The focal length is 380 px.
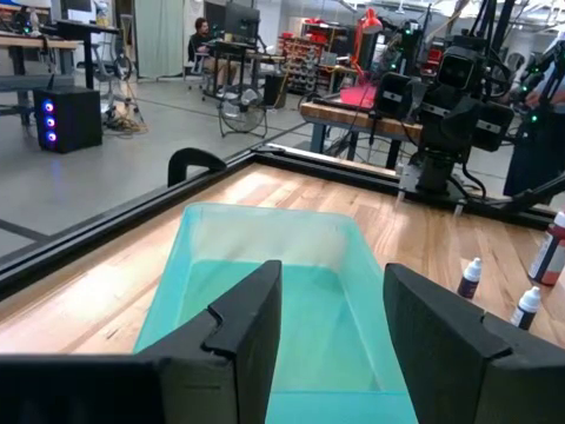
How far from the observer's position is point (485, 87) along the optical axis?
1.832 ft

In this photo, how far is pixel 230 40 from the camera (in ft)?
14.826

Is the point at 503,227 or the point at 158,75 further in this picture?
the point at 158,75

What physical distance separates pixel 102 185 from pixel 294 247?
2.556 meters

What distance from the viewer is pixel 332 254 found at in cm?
45.3

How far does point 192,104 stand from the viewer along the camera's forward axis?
5.095m

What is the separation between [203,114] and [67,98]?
1.910 meters

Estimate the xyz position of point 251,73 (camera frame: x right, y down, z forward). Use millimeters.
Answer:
(-366, -1651, 4590)

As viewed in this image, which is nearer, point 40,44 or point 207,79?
point 40,44

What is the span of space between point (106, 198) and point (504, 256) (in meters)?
2.441

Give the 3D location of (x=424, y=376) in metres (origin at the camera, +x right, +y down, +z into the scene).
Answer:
(0.030, 0.035, 0.079)

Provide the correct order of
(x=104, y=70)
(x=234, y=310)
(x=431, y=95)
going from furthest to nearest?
(x=104, y=70) → (x=431, y=95) → (x=234, y=310)

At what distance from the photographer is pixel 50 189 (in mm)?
2544

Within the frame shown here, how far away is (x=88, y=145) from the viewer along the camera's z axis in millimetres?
3327

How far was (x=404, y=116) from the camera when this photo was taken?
54.1 cm

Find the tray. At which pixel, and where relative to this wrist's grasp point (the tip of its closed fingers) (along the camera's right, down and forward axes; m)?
(320, 322), offset (0.021, 0.087, 0.260)

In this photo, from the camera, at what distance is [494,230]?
64.1 cm

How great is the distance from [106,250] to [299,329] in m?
0.238
